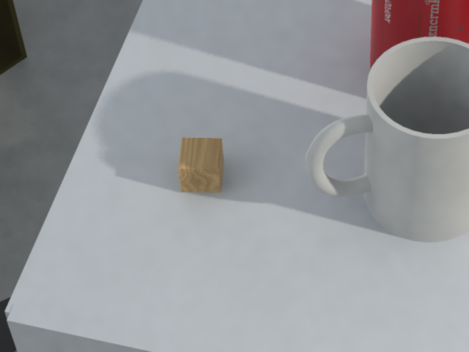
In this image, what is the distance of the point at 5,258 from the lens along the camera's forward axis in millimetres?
2297

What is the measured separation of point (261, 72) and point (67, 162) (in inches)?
61.74

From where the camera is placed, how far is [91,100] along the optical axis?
2504 mm

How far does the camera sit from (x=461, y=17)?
78.7 cm

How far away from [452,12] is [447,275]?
0.486ft

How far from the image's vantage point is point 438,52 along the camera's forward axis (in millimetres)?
769

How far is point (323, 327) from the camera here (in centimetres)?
76.0

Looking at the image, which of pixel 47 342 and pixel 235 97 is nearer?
pixel 47 342

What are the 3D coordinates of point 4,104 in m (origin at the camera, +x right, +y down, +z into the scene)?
(-0.418, -0.130, 2.509)

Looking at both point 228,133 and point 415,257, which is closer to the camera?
point 415,257

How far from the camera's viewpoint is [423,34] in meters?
0.80

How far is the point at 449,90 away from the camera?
31.11 inches

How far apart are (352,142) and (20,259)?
4.995 feet

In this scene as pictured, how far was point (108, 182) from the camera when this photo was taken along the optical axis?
83.1 cm

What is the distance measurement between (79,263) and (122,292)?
0.110 feet

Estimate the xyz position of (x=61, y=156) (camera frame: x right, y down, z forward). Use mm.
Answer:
(-304, -34, 2426)

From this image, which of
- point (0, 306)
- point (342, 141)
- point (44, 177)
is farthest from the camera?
point (44, 177)
